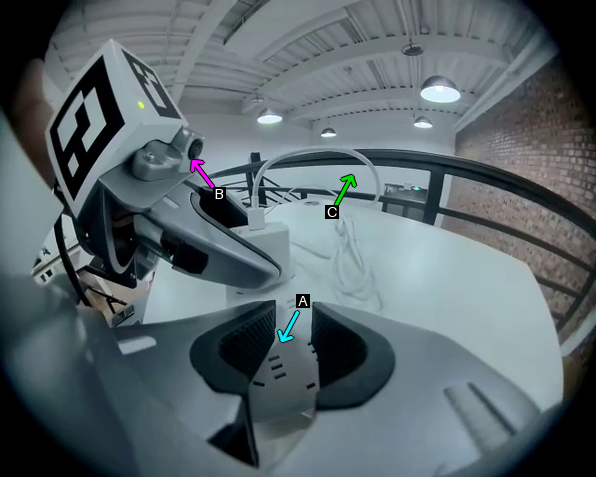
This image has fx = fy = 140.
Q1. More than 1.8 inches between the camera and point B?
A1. yes

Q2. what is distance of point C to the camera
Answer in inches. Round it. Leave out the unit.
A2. 189

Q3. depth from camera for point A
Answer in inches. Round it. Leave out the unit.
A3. 4

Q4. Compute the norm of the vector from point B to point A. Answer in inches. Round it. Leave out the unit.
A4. 6

